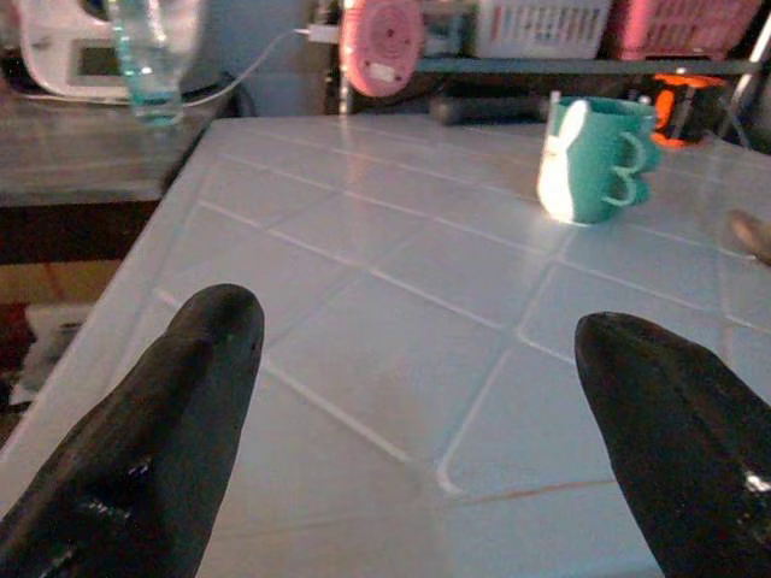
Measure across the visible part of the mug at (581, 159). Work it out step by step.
Actual size ≈ 8.6 cm
Endpoints: (541, 155), (653, 168)
Apparent size = √((653 − 541)² + (168 − 155)²) = 113 px
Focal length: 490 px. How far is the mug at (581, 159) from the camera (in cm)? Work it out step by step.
Depth = focal length × actual size ÷ apparent size = 490 × 8.6 ÷ 113 = 37.3 cm
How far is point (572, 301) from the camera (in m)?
0.30
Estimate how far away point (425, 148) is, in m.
0.59
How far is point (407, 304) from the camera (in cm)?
29.0
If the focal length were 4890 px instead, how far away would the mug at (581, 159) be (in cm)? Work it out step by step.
Depth = focal length × actual size ÷ apparent size = 4890 × 8.6 ÷ 113 = 372.2 cm
